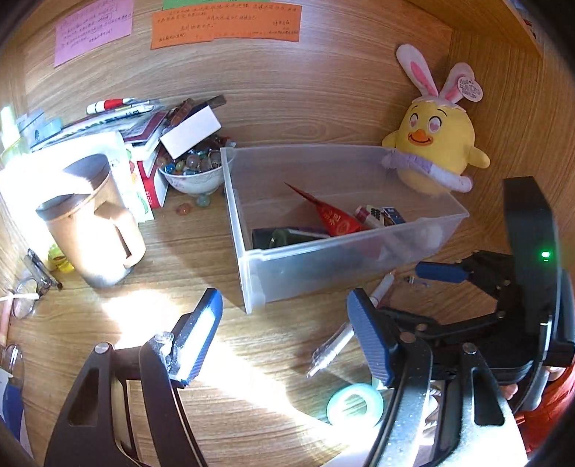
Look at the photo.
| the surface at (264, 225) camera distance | 26.1 centimetres |
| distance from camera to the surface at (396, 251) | 19.7 centimetres |
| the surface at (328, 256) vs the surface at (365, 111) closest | the surface at (328, 256) |
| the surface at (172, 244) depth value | 23.1 centimetres |
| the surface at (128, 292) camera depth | 18.1 centimetres |
